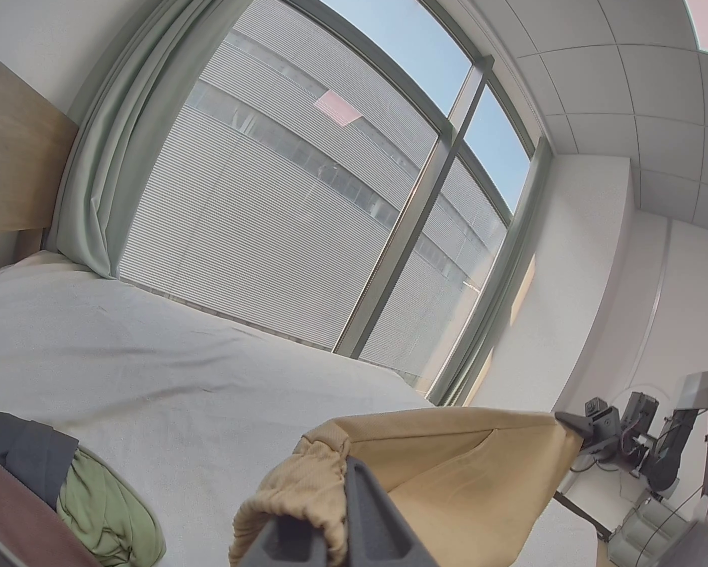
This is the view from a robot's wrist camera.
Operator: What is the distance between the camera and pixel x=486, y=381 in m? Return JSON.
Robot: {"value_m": 1.91}
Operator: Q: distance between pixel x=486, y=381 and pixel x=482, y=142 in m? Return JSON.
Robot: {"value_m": 1.90}
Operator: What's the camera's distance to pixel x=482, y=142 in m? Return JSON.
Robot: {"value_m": 1.89}
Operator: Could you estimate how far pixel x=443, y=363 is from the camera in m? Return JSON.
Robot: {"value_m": 2.09}
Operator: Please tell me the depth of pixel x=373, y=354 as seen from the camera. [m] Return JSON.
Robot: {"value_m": 1.64}
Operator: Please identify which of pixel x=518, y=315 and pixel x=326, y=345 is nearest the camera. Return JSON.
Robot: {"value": "pixel x=326, y=345"}
